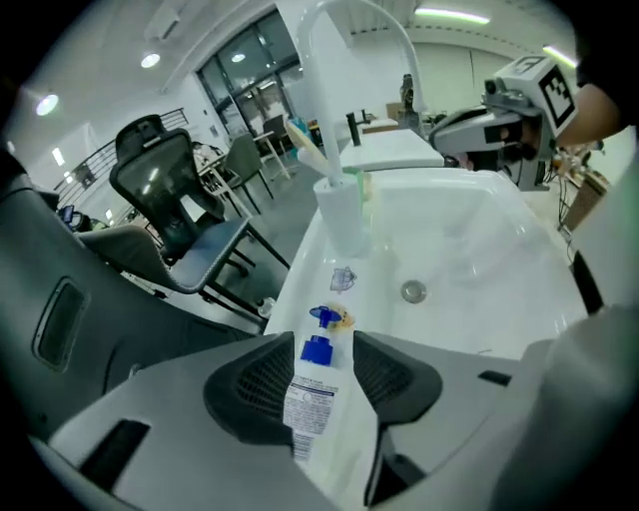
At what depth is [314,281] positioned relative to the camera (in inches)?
8.44

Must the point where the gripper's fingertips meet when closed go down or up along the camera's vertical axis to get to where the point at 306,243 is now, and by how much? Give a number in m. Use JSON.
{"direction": "up", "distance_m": 0.077}

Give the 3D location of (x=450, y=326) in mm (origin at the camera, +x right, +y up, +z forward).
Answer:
(272, -146, 242)

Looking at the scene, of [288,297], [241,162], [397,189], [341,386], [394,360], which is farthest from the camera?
[241,162]

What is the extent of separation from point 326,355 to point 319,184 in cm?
19.2

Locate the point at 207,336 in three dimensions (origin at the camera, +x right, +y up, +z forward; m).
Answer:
(-0.291, -0.203, 0.305)

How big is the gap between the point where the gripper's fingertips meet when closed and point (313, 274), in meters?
0.12

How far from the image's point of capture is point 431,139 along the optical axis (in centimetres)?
11.5

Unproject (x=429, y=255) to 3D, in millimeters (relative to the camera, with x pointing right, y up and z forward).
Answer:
(284, 6, 345)

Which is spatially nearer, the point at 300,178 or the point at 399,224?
the point at 399,224

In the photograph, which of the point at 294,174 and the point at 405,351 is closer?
the point at 405,351

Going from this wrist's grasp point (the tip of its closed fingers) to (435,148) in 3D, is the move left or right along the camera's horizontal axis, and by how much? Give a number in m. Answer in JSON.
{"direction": "right", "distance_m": 0.118}

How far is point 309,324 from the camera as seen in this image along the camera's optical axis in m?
0.18

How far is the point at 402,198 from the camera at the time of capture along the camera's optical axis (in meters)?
0.33

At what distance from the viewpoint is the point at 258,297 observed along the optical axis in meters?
0.88

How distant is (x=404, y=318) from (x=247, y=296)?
0.91 meters

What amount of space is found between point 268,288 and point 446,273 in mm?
889

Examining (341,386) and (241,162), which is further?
(241,162)

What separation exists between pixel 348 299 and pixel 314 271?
0.07 metres

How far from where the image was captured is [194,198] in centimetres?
71.6

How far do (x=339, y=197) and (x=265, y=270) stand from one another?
0.96m

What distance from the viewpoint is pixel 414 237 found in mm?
374

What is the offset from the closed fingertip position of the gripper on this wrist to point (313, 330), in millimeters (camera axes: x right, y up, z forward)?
(-18, -37, 64)

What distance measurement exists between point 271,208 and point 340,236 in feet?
5.53

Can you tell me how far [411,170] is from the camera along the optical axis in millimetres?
326

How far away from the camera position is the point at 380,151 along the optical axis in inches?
21.55

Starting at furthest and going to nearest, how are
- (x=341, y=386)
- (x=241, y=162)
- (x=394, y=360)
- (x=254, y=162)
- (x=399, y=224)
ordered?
1. (x=254, y=162)
2. (x=241, y=162)
3. (x=399, y=224)
4. (x=341, y=386)
5. (x=394, y=360)
